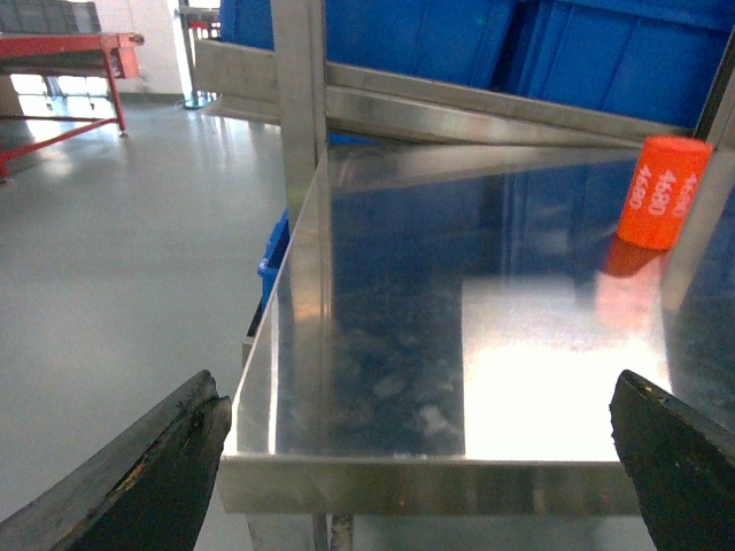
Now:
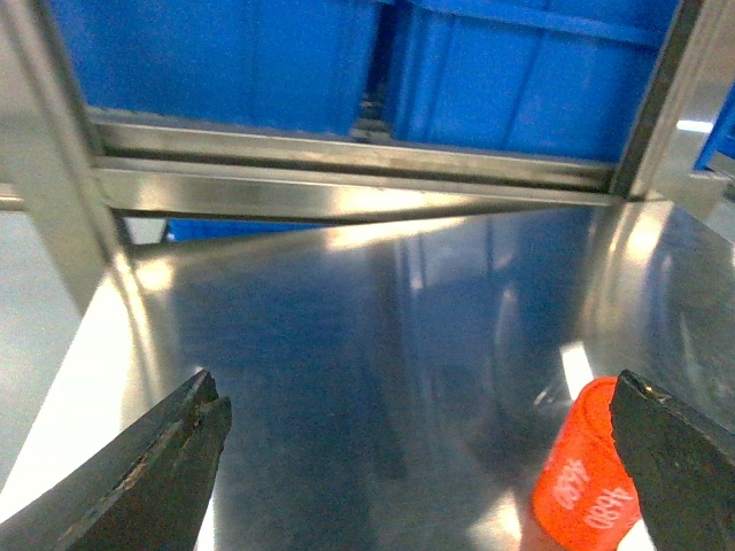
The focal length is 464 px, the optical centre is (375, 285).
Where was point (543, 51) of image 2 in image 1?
[637, 34]
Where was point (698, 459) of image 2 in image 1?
on the gripper
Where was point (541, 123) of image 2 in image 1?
[631, 91]
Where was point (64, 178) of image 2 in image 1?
[310, 86]
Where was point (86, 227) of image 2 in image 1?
[312, 124]
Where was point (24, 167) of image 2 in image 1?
[291, 75]
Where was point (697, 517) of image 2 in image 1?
on the gripper
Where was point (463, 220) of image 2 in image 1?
[565, 151]
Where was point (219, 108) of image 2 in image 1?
[397, 67]
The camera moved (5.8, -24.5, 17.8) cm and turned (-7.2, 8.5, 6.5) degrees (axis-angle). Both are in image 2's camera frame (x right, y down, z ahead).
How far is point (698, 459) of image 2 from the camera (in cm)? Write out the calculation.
Match in image 1: it moves with the camera, so can't triangulate
Depth by eye ≈ 7.5 cm
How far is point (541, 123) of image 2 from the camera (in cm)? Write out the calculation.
Match in image 1: (631, 91)
Lens distortion: small
With the camera's turn undone = (631, 91) rotated by (7.2, -8.5, -6.5) degrees = (535, 9)
Shift in y = 9 - 123 = -114 px
Pixels from centre = 9 - 285 = -276 px
Depth = (focal length · move down - pixels from centre · move ahead) / shift = (464 · (-24.5) - (-276) · 17.8) / (-114) = (-11368 - (-4912.8)) / (-114) = -6455.2 / (-114) = 56.6 cm
